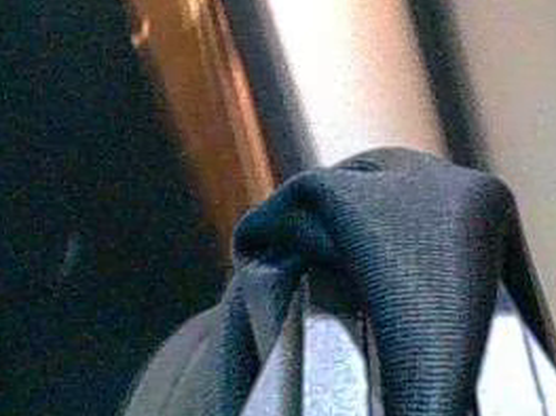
Pixel (356, 309) from pixel (428, 96), distance, in mm? Answer in a sentence.
The segment joining pixel (356, 309) and pixel (428, 96) has a length of 773 mm.

Is the separation between pixel (294, 387) and the camera under 190 mm?
yes

Is pixel (288, 267) located more distant from the camera compared to pixel (428, 96)?
no

Estimate the distance that separates pixel (411, 292) and pixel (445, 208). Use mm. Tell me briefly.
The distance of pixel (411, 292) from pixel (445, 208) is about 13 mm.

Calculate the distance from pixel (288, 267) to pixel (294, 387). Use mm. Tell me briefly.
The estimated distance from pixel (294, 387) to pixel (288, 267) is 22 mm.

What's the depth of pixel (445, 208) in this frame, in mm? Tell me briefly.
The picture puts pixel (445, 208) at a depth of 89 mm.

